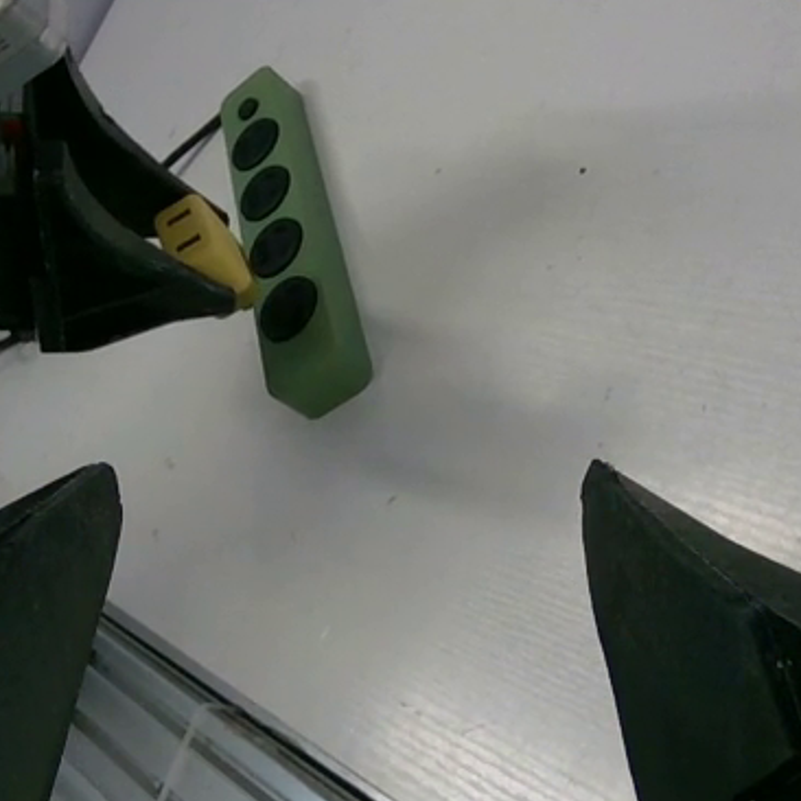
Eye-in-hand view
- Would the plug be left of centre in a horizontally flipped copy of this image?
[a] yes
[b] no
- b
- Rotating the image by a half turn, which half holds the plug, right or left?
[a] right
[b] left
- a
